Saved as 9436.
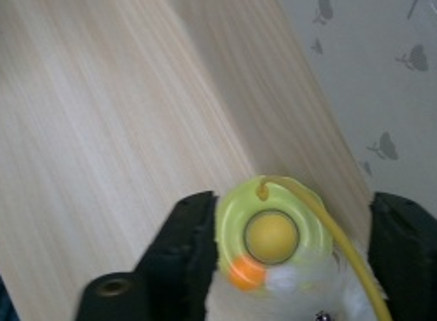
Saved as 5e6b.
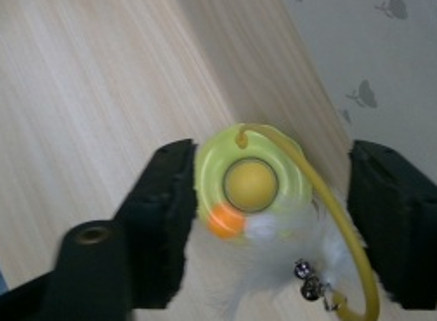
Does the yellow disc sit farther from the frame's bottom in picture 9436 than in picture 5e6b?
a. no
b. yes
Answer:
a
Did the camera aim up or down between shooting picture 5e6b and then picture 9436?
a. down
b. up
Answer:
b
